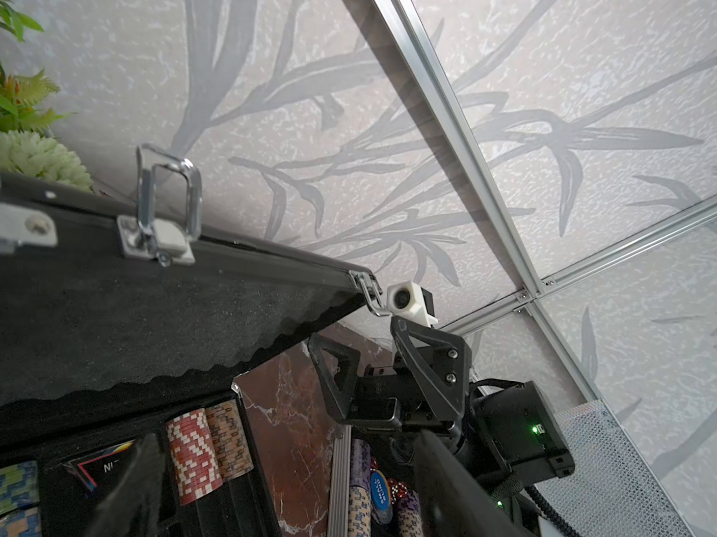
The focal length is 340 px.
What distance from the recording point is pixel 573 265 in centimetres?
90.2

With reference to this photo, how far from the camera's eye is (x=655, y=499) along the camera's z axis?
27.62 inches

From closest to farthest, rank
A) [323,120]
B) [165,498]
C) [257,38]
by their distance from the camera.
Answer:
[165,498]
[257,38]
[323,120]

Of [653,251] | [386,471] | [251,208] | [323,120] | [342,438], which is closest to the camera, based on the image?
[323,120]

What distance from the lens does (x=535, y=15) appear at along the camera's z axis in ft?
1.42

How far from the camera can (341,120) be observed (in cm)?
45.8

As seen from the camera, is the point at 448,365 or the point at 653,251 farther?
the point at 653,251

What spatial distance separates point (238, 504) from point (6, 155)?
0.34 metres

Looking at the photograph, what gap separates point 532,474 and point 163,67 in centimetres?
52.5

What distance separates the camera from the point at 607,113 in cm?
57.7

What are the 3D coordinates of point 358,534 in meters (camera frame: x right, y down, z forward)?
(-0.004, 0.317, 0.454)

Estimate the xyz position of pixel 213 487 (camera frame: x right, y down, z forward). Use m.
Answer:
(-0.133, 0.187, 0.302)

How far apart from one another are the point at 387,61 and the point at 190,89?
0.778 ft

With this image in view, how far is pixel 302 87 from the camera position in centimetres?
40.9

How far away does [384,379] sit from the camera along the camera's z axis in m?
0.34

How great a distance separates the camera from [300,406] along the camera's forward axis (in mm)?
532

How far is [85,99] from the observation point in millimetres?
337

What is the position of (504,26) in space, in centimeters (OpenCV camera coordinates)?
(17.0, -27.0, 43.1)

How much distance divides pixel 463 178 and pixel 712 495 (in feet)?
2.14

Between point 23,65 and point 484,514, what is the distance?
0.49 m

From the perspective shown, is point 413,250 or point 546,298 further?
point 546,298

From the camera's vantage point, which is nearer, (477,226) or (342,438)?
(342,438)

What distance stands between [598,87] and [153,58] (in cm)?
59.0
